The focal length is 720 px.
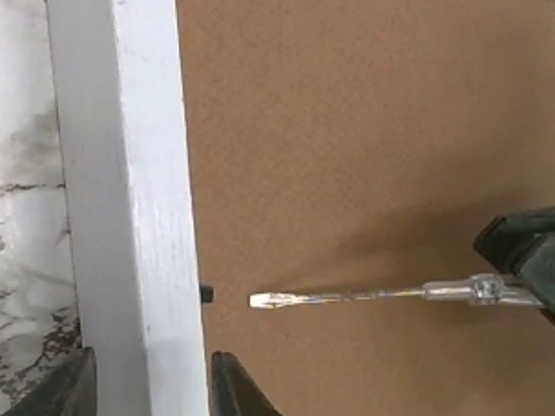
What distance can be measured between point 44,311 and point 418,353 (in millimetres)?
136

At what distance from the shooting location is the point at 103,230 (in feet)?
0.522

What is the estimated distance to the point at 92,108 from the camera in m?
0.157

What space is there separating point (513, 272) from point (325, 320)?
2.05 inches

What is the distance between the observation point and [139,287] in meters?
0.153

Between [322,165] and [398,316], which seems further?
[398,316]

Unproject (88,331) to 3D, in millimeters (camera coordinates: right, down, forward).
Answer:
(-46, 30, 167)

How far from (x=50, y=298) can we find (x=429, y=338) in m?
0.142

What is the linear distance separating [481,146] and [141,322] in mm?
167

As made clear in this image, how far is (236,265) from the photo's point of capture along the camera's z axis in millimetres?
182

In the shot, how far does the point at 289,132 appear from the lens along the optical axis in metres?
0.197

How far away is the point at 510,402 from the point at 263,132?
0.181 m

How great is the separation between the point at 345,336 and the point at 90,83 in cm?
10.9

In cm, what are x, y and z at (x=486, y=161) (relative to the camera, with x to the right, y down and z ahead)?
(7.7, -1.7, 28.0)

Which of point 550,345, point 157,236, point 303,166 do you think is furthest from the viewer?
point 550,345

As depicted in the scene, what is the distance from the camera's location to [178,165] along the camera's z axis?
0.530 ft

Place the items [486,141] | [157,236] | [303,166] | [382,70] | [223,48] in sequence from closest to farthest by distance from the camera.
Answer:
[157,236]
[223,48]
[303,166]
[382,70]
[486,141]

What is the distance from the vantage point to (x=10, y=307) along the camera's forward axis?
0.511ft

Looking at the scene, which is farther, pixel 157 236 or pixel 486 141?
pixel 486 141

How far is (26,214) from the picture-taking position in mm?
160

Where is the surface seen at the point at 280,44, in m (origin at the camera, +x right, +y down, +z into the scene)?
(0.000, -0.042, 0.194)

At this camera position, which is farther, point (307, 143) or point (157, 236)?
point (307, 143)

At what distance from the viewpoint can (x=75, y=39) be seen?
15.9cm
